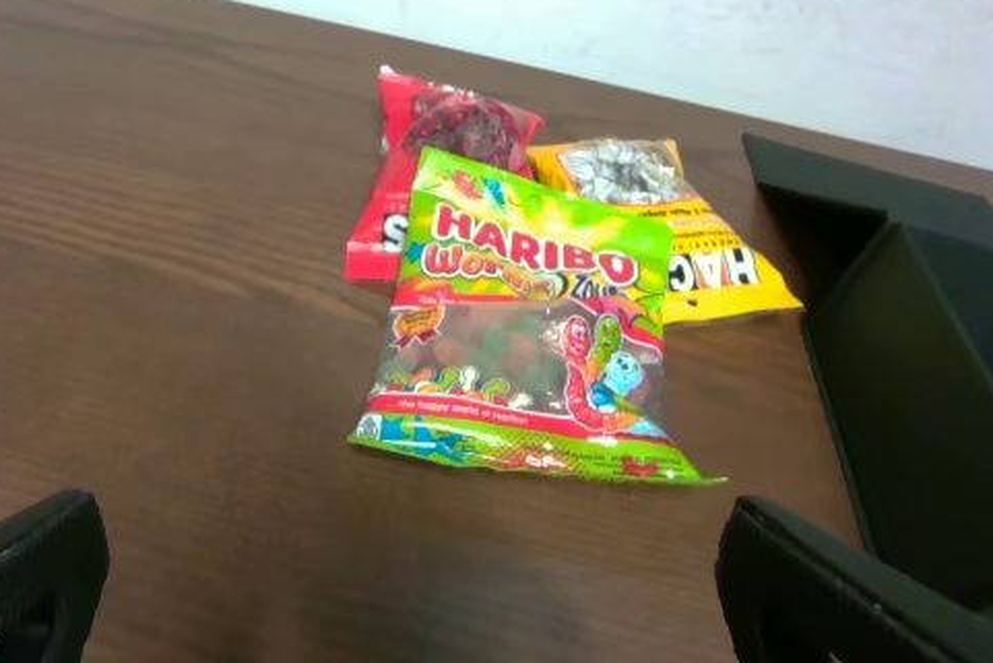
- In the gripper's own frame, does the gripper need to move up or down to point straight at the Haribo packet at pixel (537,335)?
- down
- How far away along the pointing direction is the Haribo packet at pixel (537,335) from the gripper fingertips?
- approximately 192 mm
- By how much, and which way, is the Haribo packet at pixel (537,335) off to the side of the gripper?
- 59 mm right
